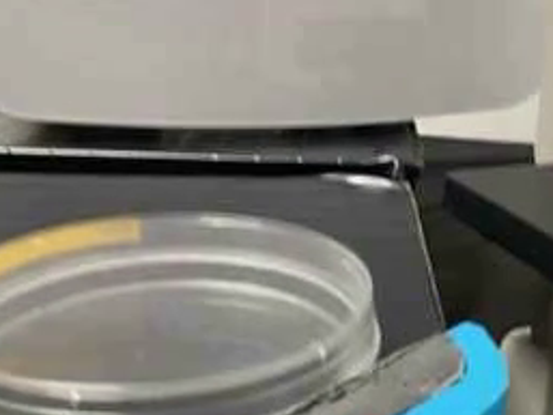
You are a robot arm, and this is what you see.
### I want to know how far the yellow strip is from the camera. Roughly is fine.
253 millimetres

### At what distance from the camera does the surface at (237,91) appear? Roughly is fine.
424 millimetres

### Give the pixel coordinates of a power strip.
can't see any power strip

